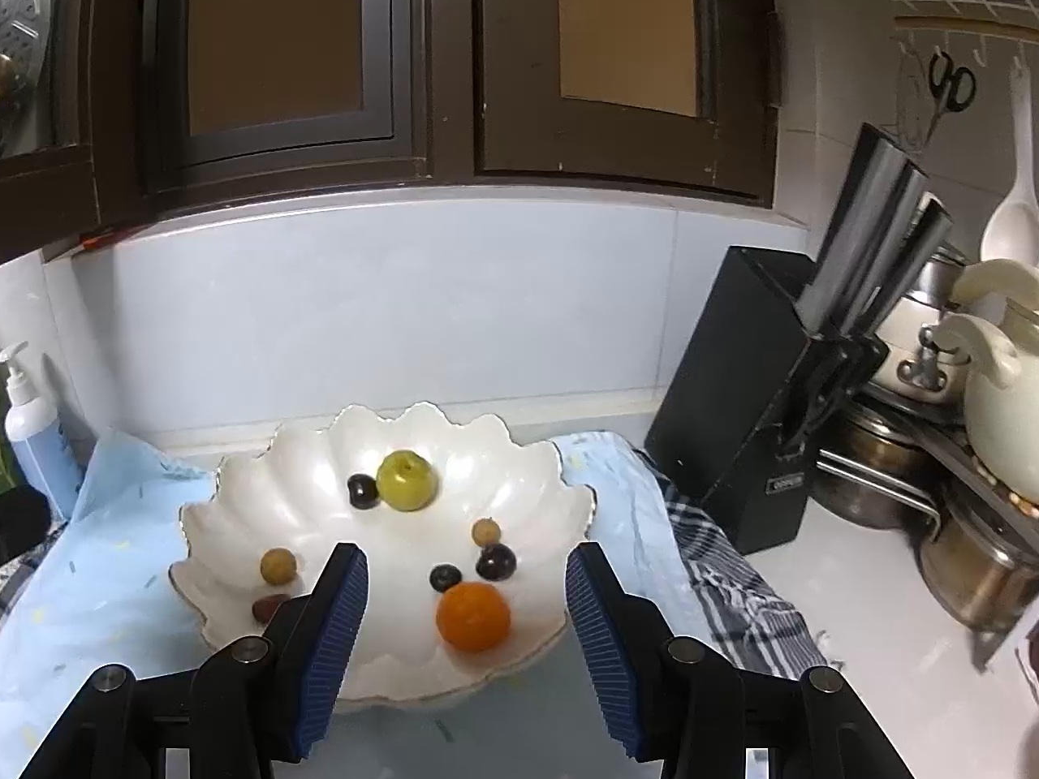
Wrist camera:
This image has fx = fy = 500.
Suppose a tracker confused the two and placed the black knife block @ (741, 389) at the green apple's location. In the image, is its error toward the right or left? Left.
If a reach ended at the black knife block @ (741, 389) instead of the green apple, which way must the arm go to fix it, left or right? Left.
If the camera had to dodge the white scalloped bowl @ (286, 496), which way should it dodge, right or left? Right.
